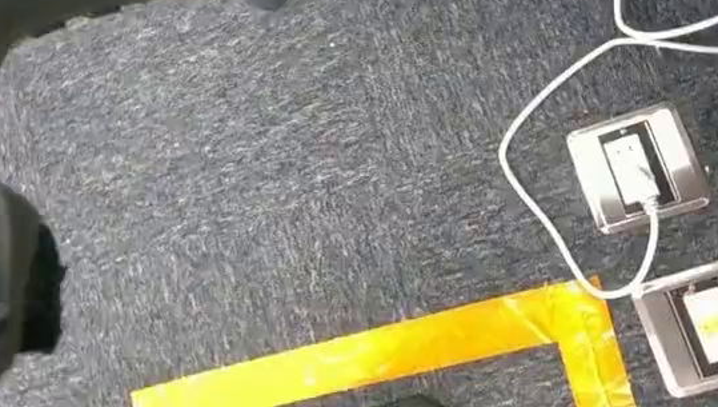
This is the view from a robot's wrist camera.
From the viewpoint of this photo, the point at [360, 352] is 66.6 cm away.
The estimated distance from the point at [104, 184] to the point at [188, 46] is 22.0 cm.
Of the pair the point at [104, 184] and the point at [421, 262], the one farther out is the point at [104, 184].
The depth of the point at [585, 84] is 60.3 cm.
The distance from the camera to the point at [188, 46] is 75.8 cm.
